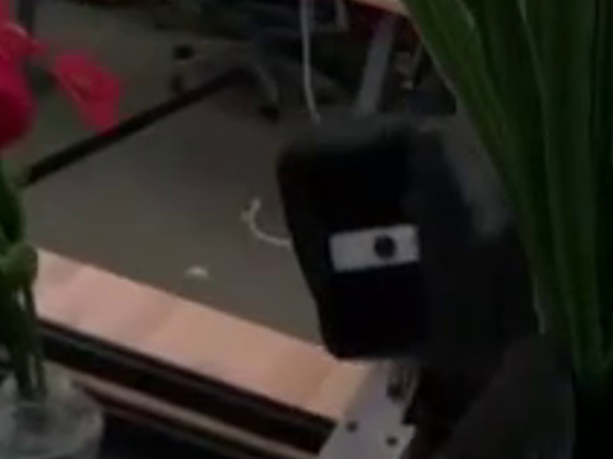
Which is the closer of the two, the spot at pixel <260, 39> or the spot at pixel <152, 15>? the spot at pixel <260, 39>
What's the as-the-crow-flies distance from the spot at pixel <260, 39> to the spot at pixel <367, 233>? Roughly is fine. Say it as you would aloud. three hundred fifty-three centimetres
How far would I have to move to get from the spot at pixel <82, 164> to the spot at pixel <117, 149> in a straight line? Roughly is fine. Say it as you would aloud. seventeen centimetres
